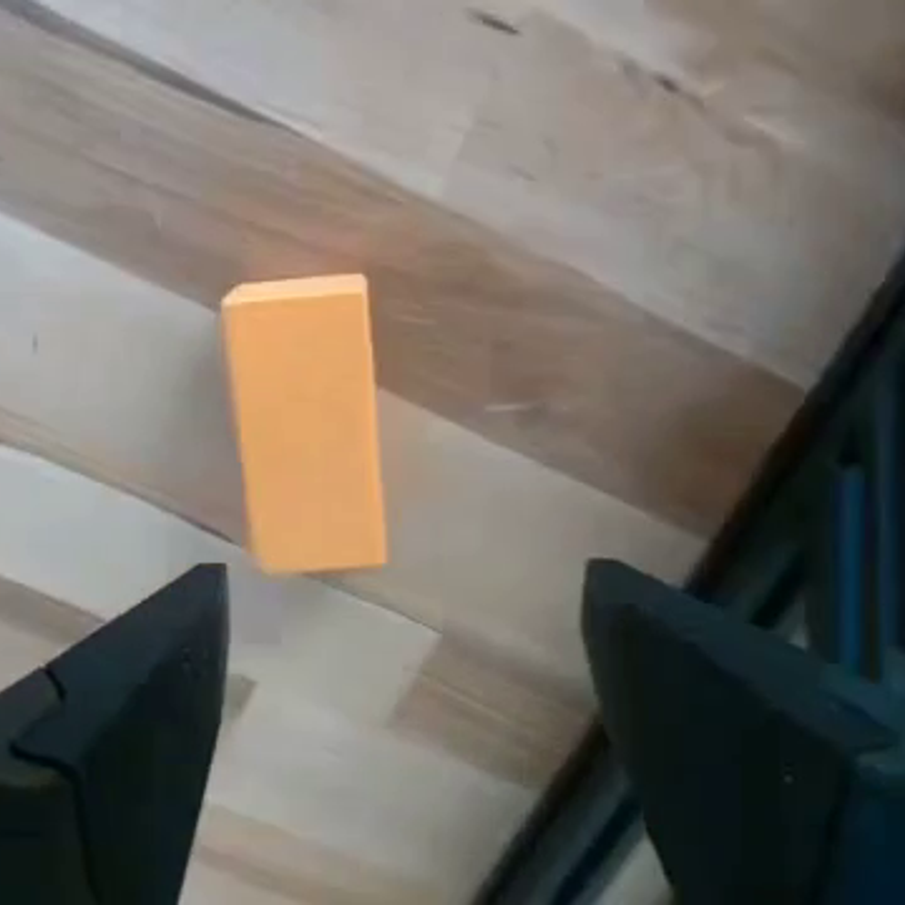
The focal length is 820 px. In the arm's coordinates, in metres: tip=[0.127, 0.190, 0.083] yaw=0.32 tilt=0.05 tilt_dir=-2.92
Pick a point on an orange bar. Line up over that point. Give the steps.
Orange bar: at (302, 421)
Where the gripper would land: (400, 395)
Gap right in the picture ≈ -0.021 m
Gap up in the picture ≈ 0.004 m
Picture right, in the arm's axes = (cos(yaw), sin(yaw)) = (cos(0.32), sin(0.32)) = (0.949, 0.315)
Picture up, in the arm's axes = (-sin(yaw), cos(yaw)) = (-0.315, 0.949)
Move = gap right × picture right + gap up × picture up = -0.021 × (0.949, 0.315) + 0.004 × (-0.315, 0.949) = (-0.021, -0.003) m
Goal = tip + move = (0.127, 0.190) + (-0.021, -0.003) = (0.106, 0.187) m
Length of the move = √((-0.021)² + (-0.003)²) = 0.021 m
Lined up already (within 0.02 m)? 0.021 ≥ 0.02, so no
